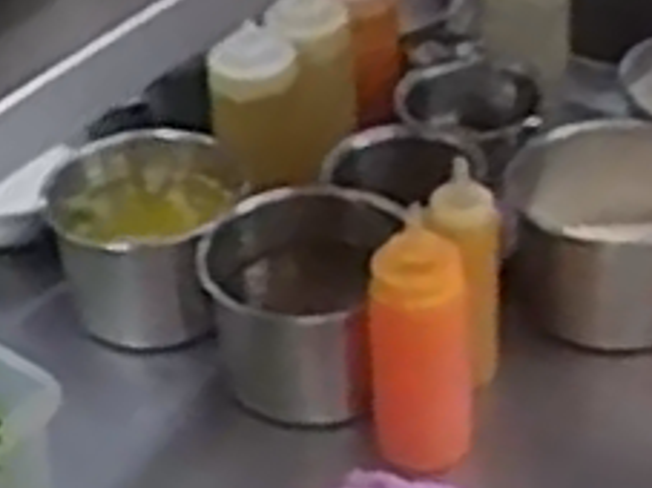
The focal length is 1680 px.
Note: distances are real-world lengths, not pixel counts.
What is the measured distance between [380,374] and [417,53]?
31.4cm

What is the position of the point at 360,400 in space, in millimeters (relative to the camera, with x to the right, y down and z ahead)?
(23, 106, 1141)

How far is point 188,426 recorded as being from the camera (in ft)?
3.80

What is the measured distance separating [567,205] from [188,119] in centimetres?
28.3

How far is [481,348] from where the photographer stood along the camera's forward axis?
1.12 meters

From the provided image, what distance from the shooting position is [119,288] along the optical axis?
1.25 metres

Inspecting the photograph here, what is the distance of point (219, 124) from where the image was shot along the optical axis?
4.120 feet

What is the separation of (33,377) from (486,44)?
469 millimetres

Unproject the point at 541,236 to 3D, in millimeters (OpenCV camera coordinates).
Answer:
(142, -4, 1146)

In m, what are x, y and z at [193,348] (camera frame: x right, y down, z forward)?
(-0.095, 0.075, 1.208)

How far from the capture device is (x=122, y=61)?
0.68 metres

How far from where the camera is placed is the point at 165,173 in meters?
1.28

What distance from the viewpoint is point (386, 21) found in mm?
1375

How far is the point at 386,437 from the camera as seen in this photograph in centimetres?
117.2

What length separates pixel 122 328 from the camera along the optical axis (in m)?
1.26
